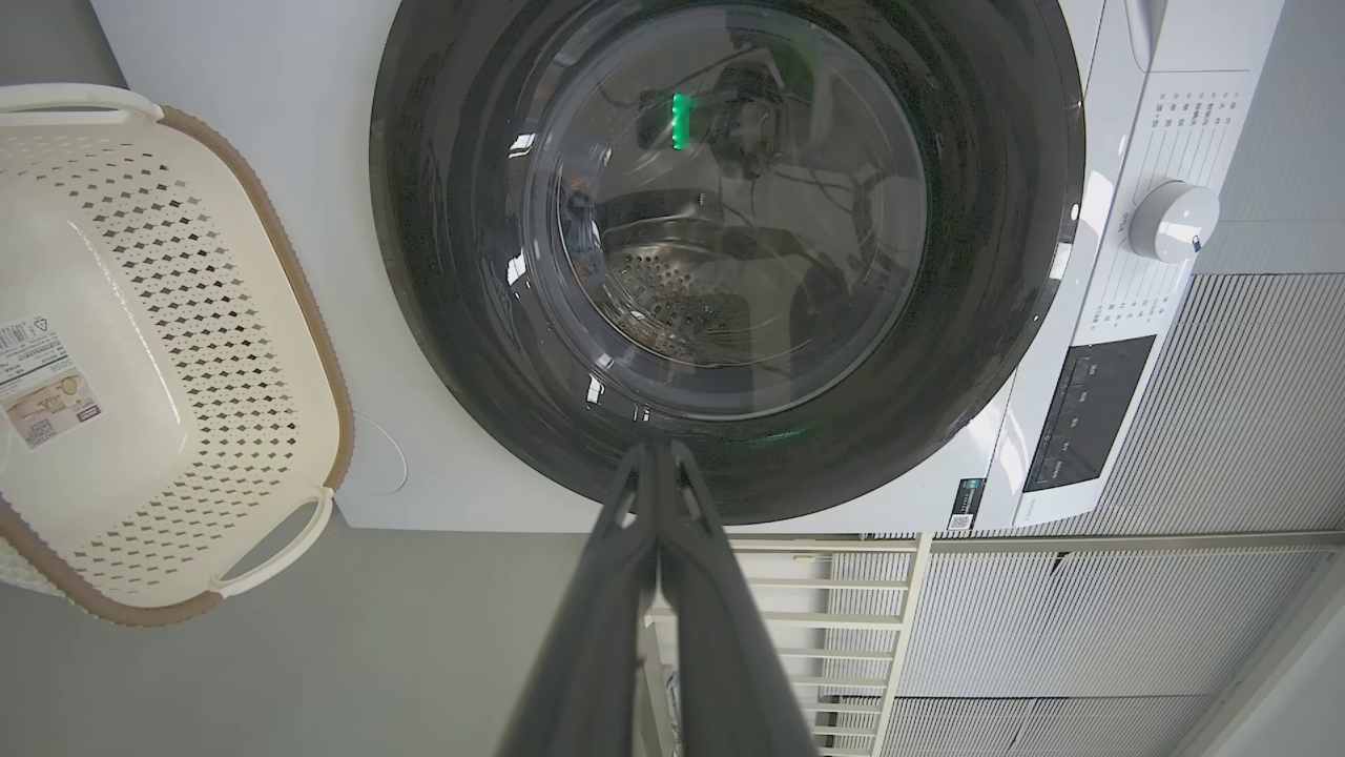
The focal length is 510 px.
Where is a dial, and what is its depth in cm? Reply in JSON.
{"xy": [1174, 222], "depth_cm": 29.8}
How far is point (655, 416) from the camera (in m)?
0.431
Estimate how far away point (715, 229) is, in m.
0.395
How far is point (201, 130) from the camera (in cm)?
30.7
